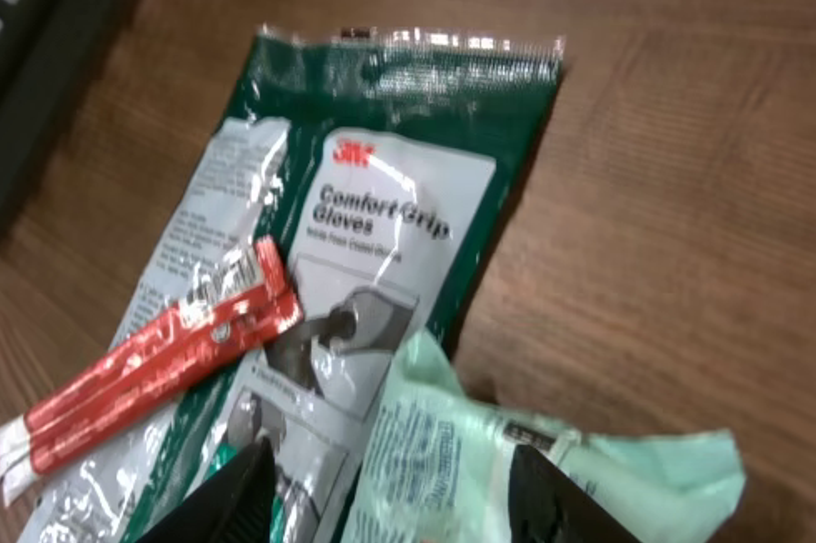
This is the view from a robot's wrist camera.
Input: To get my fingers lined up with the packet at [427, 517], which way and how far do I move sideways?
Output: Right 0.008m.
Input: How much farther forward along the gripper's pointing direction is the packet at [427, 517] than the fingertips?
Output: 0.013m.
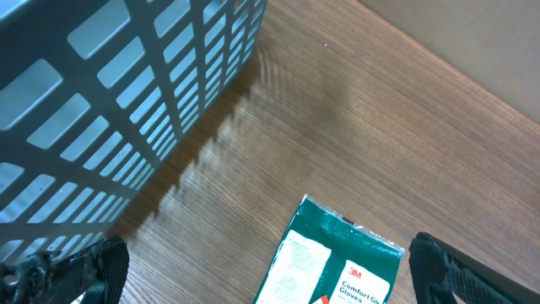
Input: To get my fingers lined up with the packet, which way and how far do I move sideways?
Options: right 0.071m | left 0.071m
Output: right 0.071m
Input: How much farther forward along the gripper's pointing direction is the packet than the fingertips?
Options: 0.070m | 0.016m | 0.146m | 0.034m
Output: 0.146m
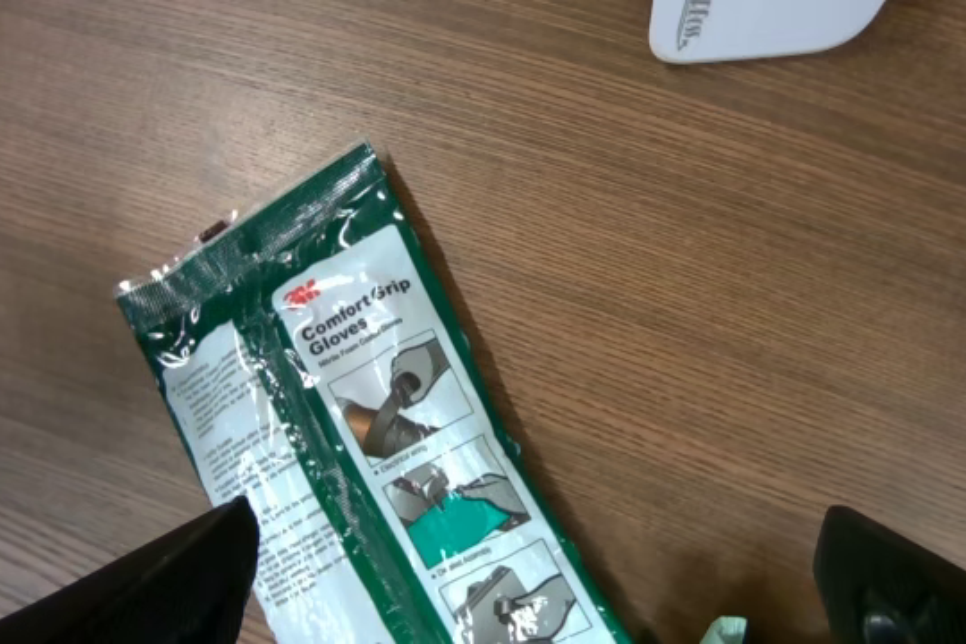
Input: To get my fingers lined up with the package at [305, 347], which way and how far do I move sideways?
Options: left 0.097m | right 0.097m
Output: left 0.097m
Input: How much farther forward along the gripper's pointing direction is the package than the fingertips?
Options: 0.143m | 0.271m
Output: 0.143m
